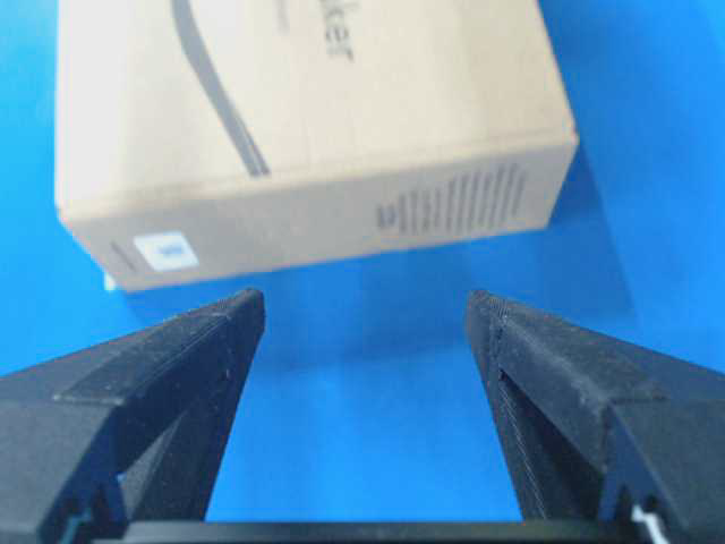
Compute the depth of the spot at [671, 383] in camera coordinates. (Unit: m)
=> Approximately 0.090m.
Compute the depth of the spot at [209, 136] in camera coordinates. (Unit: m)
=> Approximately 0.290m.
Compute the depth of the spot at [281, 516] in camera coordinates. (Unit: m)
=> Approximately 0.310m.
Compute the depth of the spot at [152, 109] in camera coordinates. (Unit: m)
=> Approximately 0.294m.
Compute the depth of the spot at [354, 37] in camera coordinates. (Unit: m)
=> Approximately 0.303m.
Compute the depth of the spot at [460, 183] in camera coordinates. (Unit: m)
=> Approximately 0.302m.
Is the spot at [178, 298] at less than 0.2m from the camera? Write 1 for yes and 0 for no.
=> 0
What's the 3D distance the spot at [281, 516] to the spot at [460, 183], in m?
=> Approximately 0.158m.
